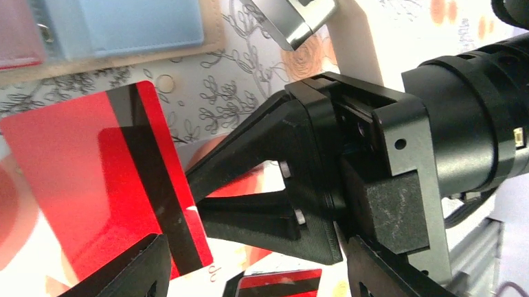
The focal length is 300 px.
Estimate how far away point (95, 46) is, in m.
0.113
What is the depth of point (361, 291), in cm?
8.9
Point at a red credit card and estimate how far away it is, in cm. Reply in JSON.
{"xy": [102, 216], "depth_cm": 10.6}
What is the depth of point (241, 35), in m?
0.164
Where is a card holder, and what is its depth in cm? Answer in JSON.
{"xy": [108, 17], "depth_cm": 11.5}
